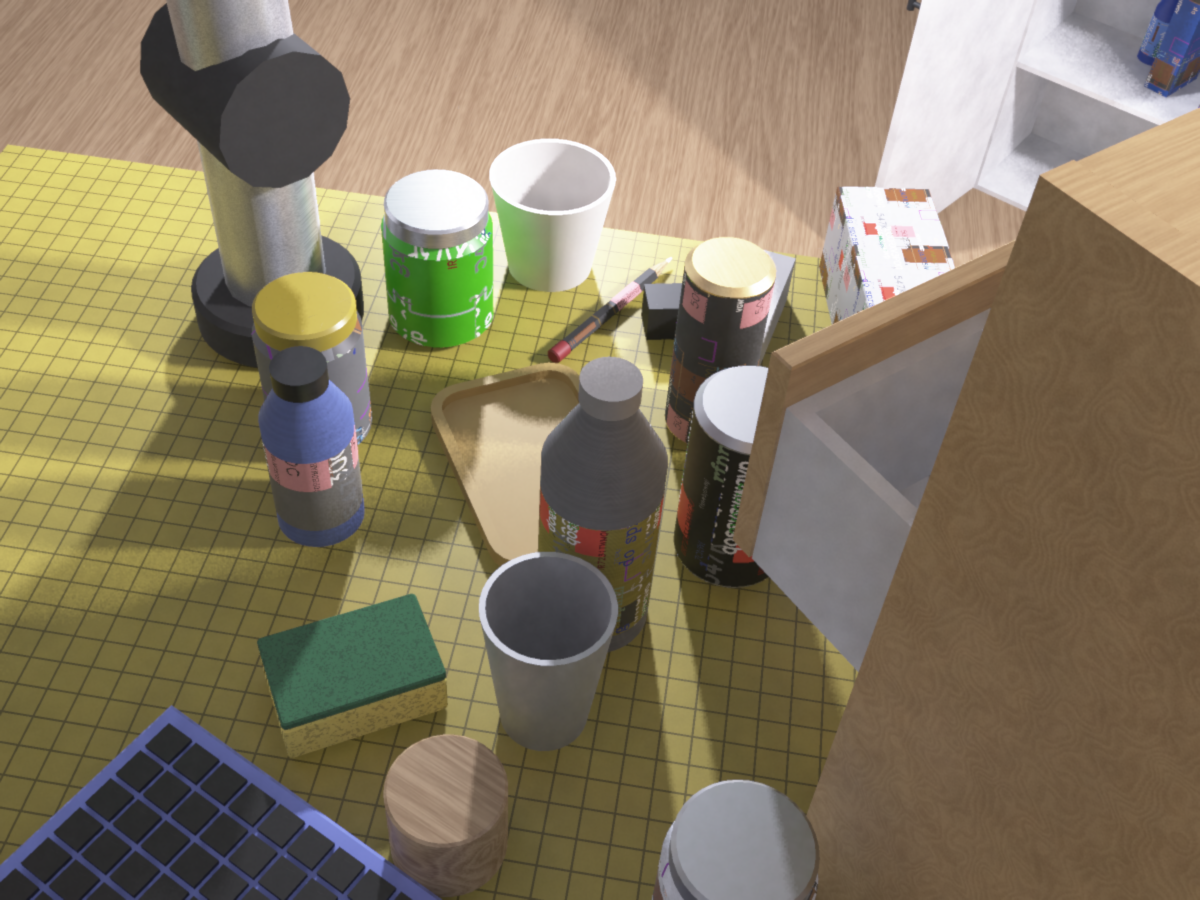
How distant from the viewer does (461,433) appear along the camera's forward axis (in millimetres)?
831

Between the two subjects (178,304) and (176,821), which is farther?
(178,304)

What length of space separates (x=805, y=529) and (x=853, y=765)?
100mm

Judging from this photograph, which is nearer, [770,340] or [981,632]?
[981,632]

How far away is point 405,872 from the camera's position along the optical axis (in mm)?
625

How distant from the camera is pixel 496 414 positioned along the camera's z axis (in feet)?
2.770

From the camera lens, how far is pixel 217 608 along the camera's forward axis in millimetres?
735

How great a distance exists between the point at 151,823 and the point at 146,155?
1.813 meters

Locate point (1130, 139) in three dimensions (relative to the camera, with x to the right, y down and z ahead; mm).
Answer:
(143, -84, 354)

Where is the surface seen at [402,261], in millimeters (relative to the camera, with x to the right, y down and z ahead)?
(-125, -119, 832)

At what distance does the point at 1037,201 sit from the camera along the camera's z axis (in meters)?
0.344

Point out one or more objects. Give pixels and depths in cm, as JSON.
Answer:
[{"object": "pencil", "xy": [604, 313], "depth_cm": 90.5}, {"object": "cup", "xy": [551, 186], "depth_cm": 94.3}]

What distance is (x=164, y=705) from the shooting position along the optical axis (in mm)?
692

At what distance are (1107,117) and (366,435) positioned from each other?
188.3 cm

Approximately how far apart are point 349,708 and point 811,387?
0.970 feet

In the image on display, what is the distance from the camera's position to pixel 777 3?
2.684 metres

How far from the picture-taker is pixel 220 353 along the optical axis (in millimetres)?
864

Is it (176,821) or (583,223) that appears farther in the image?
(583,223)
